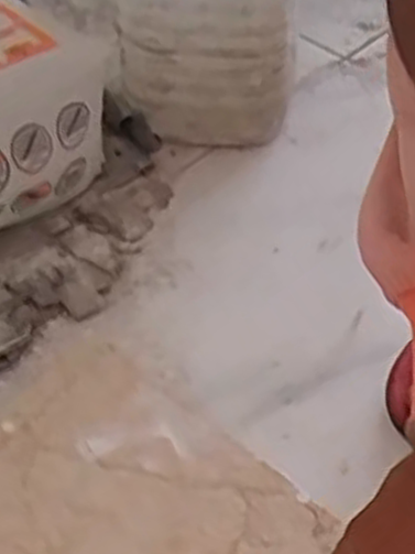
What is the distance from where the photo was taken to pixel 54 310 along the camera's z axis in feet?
1.90

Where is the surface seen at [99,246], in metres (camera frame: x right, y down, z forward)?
(-0.074, -0.022, 0.615)

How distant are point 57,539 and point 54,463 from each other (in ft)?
0.14

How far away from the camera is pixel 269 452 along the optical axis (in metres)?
0.51

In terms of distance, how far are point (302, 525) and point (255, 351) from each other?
123mm

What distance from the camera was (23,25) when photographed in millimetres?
593

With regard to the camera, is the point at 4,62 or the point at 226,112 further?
the point at 226,112

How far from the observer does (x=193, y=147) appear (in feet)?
2.24

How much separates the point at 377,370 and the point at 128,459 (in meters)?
0.16

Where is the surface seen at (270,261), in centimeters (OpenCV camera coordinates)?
(4.4, -1.1, 61.5)

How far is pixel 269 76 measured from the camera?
2.078 ft

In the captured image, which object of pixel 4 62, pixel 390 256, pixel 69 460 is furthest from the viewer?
pixel 4 62

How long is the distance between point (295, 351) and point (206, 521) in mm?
130

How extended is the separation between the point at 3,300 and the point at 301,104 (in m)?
0.30

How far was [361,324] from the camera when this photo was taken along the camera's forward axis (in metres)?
0.57

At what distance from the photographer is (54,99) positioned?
0.56 meters

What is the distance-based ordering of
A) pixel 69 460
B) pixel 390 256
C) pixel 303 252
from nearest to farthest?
pixel 390 256 < pixel 69 460 < pixel 303 252

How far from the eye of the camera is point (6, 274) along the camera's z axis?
597 mm

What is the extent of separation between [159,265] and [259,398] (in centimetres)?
12.5

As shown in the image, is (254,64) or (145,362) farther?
(254,64)

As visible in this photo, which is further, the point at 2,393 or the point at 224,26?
the point at 224,26

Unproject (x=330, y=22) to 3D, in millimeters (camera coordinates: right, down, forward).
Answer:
(117, -241, 818)

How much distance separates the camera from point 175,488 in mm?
492
